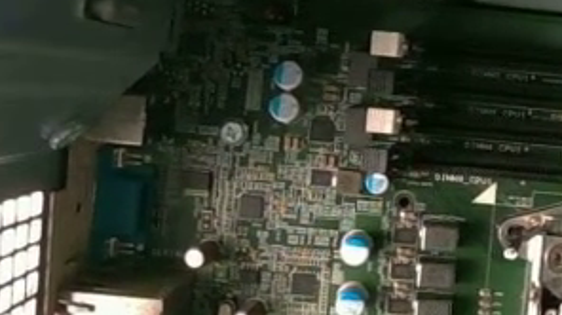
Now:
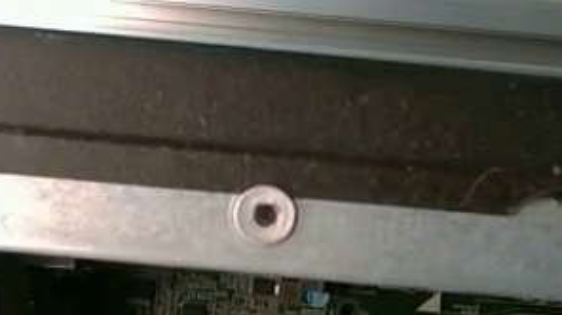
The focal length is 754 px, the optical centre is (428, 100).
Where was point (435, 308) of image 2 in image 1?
[491, 199]
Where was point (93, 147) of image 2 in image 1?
out of view
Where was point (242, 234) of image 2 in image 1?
out of view
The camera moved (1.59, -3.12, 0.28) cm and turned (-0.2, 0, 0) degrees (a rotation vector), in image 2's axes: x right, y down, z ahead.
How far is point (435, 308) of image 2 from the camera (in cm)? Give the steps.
In image 1: (491, 199)
Lens distortion: small
Corrected for the turn = (491, 199) rotated by (0.2, 0, 0) degrees = (491, 196)
Shift in y = 196 - 308 = -112 px
Pixels from centre = 196 - 100 = 96 px
Depth = (focal length * move down - pixels from centre * move ahead) / shift = (754 * (-3.12) - 96 * 0.28) / (-112) = (-2352.48 - 26.88) / (-112) = -2379.36 / (-112) = 21.2 cm
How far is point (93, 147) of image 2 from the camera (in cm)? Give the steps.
In image 1: out of view, so can't triangulate
Depth by eye: about 6.0 cm
